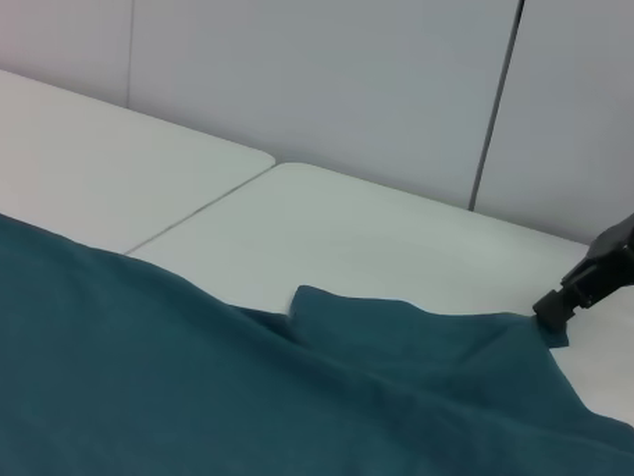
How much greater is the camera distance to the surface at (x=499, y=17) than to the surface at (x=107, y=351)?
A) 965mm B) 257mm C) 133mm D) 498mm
B)
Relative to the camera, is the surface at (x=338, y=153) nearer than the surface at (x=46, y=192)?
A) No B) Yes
A)
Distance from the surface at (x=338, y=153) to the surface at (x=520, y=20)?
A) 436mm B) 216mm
B)
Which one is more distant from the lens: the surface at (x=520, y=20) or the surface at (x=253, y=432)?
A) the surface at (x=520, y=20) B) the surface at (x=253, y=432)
A)
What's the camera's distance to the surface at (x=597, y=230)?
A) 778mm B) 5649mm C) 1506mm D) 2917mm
A)
